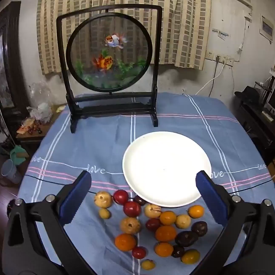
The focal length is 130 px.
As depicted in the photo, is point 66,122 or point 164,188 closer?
point 164,188

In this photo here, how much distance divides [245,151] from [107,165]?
522mm

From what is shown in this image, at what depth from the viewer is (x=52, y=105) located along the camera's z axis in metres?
1.158

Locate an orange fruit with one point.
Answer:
[165,233]

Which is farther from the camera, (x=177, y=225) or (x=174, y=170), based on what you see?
(x=174, y=170)

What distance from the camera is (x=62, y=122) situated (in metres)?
0.507

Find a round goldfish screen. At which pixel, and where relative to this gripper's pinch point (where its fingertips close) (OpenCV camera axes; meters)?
(111, 70), offset (-0.098, -0.266, 0.275)

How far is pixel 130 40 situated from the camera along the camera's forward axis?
33.5 centimetres

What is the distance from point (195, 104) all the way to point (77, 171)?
0.592 m

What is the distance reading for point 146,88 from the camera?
1.145m

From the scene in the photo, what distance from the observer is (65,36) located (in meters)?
0.706

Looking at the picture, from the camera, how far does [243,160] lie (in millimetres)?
355

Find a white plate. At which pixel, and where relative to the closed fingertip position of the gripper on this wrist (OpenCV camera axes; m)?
(166,148), offset (0.089, 0.004, 0.283)

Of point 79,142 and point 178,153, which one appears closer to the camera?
point 178,153

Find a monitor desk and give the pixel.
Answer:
[254,112]

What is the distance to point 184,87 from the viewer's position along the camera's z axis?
1.103m

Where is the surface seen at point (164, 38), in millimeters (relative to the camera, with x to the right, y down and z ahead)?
(189, -719, 730)

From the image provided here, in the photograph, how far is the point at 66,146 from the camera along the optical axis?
42.0 centimetres

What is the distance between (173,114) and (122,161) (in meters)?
0.314

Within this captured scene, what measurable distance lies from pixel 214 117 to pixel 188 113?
132 mm

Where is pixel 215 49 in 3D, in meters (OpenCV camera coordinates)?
(0.687, -0.781, 0.797)
